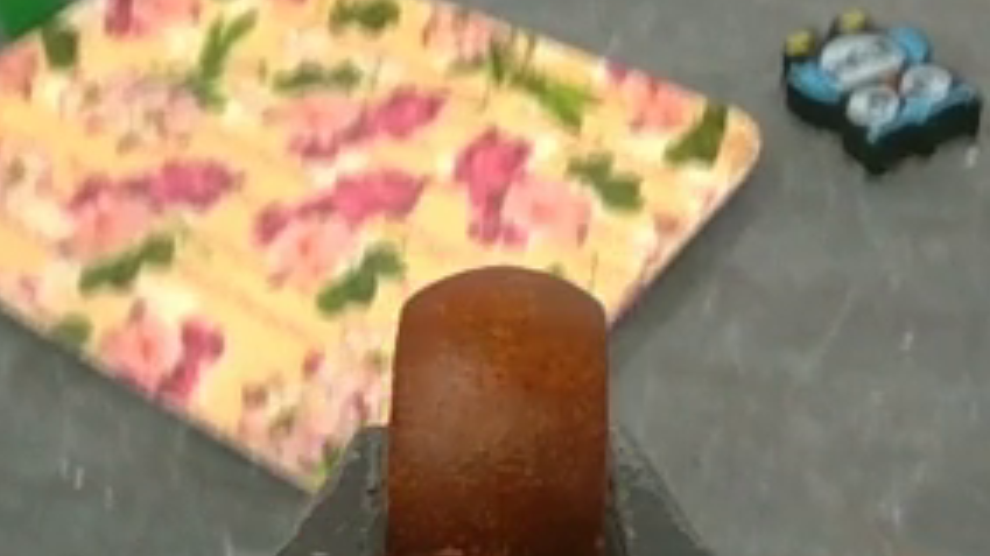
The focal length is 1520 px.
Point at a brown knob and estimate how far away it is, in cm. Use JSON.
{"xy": [495, 382], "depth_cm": 9.7}
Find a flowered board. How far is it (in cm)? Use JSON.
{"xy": [278, 138], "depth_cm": 57.8}
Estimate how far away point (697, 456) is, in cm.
45.7
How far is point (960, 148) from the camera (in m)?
0.547
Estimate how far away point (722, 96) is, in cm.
58.1
